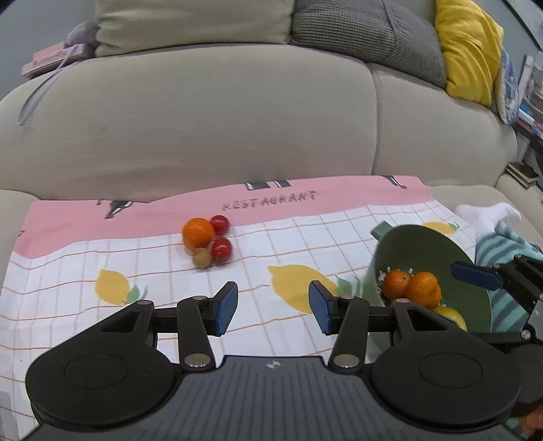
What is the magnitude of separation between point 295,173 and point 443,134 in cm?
46.6

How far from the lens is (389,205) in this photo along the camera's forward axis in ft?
1.523

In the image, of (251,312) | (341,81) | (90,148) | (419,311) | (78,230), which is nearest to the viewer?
(419,311)

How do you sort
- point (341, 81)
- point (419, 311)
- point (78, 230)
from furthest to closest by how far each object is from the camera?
point (341, 81) → point (78, 230) → point (419, 311)

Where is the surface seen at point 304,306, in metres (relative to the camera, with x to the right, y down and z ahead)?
(0.038, 0.095, 0.287)

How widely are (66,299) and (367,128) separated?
2.079 ft

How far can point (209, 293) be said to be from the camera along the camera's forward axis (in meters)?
0.288

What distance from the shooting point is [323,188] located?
46.9 centimetres

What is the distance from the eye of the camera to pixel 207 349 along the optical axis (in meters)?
0.067

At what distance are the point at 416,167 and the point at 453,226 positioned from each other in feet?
0.740

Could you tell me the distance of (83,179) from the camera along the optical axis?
1.242 feet

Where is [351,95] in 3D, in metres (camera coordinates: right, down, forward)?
(0.167, -0.278, 0.468)

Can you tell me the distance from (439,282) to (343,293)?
0.161m

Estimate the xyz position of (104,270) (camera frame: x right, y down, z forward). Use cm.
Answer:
(-23.0, 6.1, 28.7)

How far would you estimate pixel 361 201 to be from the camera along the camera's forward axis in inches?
17.75

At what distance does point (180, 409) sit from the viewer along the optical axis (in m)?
0.042

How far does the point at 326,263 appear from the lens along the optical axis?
34.3 centimetres

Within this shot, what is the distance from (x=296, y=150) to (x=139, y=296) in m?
0.377

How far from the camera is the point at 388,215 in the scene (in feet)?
1.444

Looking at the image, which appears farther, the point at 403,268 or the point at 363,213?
the point at 363,213

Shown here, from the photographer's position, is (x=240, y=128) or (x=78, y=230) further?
(x=240, y=128)

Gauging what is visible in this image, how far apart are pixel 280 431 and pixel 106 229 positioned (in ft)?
1.282

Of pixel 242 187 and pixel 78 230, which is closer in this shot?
pixel 78 230
